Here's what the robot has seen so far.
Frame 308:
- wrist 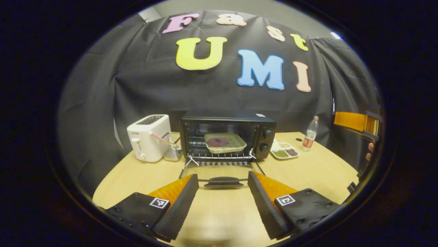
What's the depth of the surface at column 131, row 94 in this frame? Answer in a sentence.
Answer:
In this image, the depth of the surface at column 131, row 94 is roughly 0.566 m.
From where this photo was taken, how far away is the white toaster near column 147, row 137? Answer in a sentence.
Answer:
In camera coordinates, the white toaster near column 147, row 137 has a depth of 0.350 m.
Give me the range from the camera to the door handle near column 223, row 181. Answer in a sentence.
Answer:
Relative to the camera, the door handle near column 223, row 181 sits at a depth of 0.283 m.
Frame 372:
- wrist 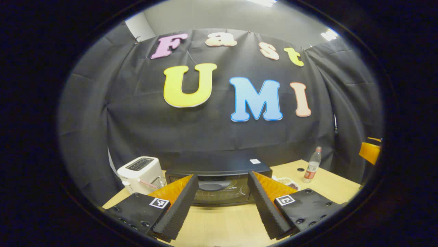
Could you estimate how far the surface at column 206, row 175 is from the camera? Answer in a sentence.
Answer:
Looking through the camera, the surface at column 206, row 175 is about 0.290 m away.
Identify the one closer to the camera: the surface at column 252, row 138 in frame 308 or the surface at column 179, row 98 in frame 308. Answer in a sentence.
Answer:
Depth-wise, of the surface at column 252, row 138 in frame 308 and the surface at column 179, row 98 in frame 308, the nearer is the surface at column 252, row 138 in frame 308.
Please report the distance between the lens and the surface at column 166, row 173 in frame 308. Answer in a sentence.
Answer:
The estimated depth of the surface at column 166, row 173 in frame 308 from the camera is 0.356 m.
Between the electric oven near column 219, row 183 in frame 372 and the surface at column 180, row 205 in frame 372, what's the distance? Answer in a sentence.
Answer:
Measured point to point, the electric oven near column 219, row 183 in frame 372 and the surface at column 180, row 205 in frame 372 are 0.244 m apart.
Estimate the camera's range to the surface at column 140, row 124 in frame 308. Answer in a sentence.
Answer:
From the lens, the surface at column 140, row 124 in frame 308 is about 0.392 m away.
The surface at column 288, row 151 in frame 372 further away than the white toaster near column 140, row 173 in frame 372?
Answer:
Yes.
